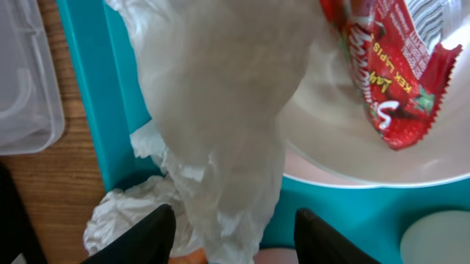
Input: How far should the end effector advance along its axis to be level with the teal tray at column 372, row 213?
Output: 4.3 cm.
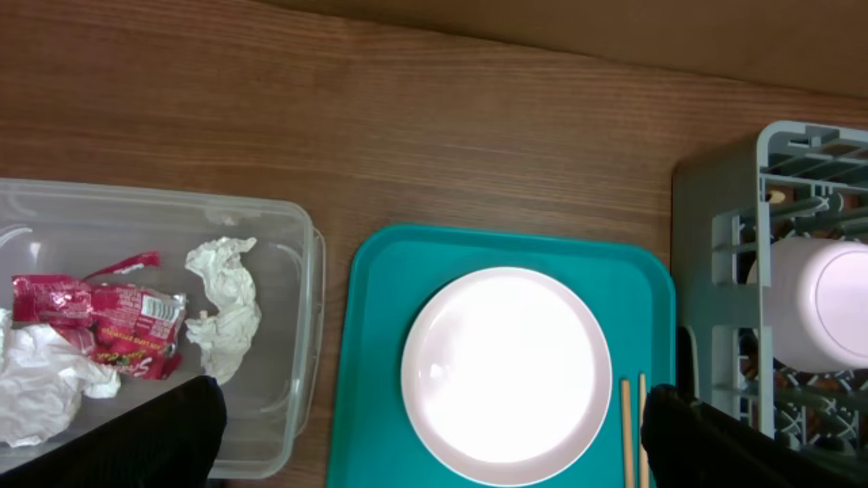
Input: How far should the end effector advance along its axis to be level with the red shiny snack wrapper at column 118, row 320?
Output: 22.7 cm.
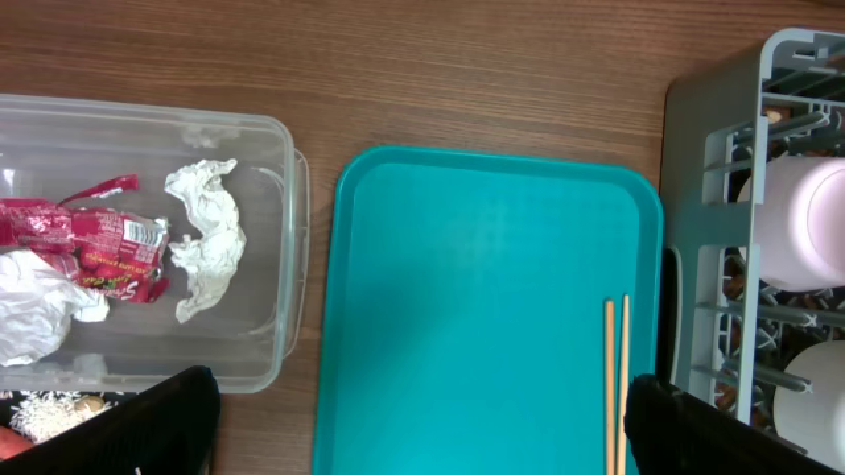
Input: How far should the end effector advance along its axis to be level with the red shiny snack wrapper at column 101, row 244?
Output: 24.0 cm.
